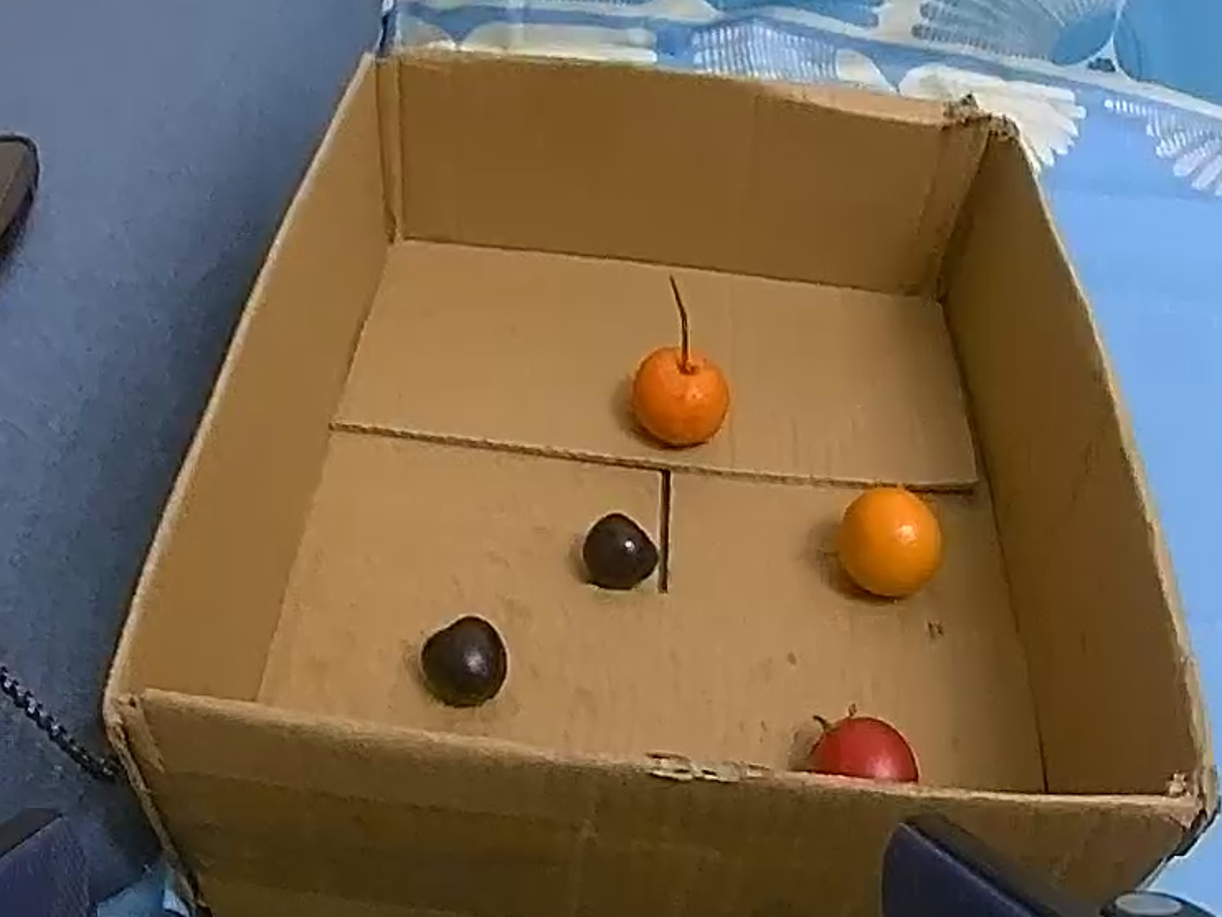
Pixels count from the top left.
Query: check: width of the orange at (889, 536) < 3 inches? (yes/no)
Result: yes
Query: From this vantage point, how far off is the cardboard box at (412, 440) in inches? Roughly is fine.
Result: 19 inches
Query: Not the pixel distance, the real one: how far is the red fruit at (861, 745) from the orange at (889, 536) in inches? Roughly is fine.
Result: 4 inches
